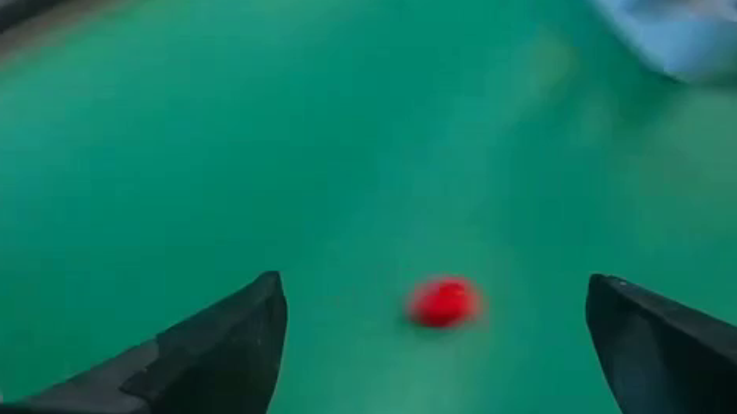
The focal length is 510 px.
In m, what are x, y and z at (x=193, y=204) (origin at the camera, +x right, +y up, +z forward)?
(-0.100, 0.001, 0.295)

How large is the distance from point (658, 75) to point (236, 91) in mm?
417

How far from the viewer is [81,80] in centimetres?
31.5

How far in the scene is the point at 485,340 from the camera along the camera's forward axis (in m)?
0.301

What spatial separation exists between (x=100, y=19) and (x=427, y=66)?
9.31 inches

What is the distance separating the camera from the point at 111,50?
0.331 meters

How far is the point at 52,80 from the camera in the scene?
309mm

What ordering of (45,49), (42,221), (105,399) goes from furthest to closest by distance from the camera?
(45,49), (42,221), (105,399)

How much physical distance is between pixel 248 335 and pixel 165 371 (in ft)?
0.066

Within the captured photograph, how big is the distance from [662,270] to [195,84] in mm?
361

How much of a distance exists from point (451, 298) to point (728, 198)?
0.312 metres

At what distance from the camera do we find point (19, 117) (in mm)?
293

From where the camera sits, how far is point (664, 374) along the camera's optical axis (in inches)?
3.08

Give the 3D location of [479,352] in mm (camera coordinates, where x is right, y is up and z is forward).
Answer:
(66, -86, 296)

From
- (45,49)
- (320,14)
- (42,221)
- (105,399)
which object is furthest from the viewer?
(320,14)

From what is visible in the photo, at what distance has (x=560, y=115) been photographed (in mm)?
421

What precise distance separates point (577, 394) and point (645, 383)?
0.245m

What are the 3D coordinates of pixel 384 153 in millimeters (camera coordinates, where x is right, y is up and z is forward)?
(11, 37, 351)

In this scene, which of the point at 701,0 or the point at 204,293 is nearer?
the point at 204,293

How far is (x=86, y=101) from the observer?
30.9 centimetres

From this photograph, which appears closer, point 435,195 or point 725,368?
point 725,368

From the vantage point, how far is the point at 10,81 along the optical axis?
0.988ft
